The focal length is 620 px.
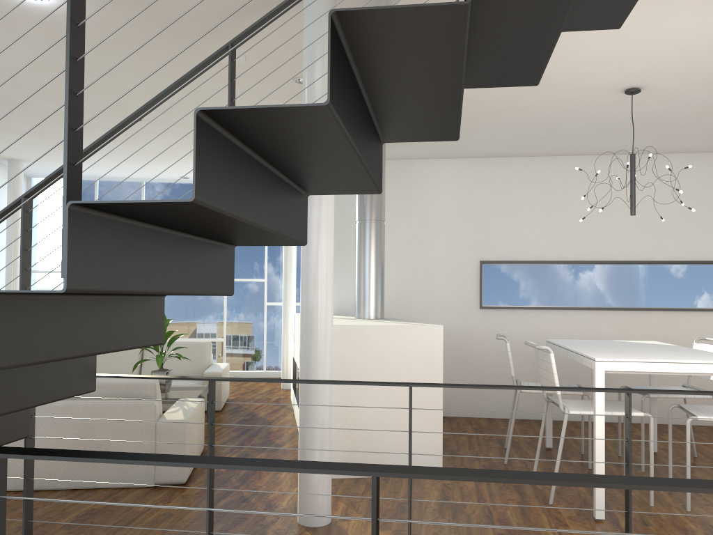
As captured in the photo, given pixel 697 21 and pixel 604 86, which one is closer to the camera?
pixel 697 21

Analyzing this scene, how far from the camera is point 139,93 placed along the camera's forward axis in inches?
169

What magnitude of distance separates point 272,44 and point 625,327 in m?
3.55

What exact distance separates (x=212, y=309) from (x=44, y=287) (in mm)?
1988

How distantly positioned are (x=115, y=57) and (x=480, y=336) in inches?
135

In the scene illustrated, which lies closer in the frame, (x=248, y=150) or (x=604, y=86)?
(x=248, y=150)

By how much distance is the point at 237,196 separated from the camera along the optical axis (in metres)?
1.34

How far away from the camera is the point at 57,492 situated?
3103 millimetres

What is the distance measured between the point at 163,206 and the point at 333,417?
7.90ft

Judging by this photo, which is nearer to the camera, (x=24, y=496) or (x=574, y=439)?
(x=24, y=496)

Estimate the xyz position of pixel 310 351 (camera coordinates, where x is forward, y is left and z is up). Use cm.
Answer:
(269, 20, -30)

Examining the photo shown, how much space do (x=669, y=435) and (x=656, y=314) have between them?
1996 mm

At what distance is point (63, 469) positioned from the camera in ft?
10.3

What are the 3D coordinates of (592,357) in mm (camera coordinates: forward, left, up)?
(2854, -1090, -342)

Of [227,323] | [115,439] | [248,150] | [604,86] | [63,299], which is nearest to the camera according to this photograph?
[248,150]

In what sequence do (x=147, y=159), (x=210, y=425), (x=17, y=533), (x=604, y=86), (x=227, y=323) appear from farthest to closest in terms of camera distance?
(x=227, y=323)
(x=147, y=159)
(x=604, y=86)
(x=17, y=533)
(x=210, y=425)

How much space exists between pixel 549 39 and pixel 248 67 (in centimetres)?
259

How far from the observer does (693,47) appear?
293 cm

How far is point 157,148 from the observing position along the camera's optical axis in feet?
19.2

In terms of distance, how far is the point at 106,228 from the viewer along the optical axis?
50.3 inches

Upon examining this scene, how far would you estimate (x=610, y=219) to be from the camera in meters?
5.09

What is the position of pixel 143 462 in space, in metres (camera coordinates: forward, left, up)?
(1.05, 0.36, -0.30)

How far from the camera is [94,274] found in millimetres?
1235
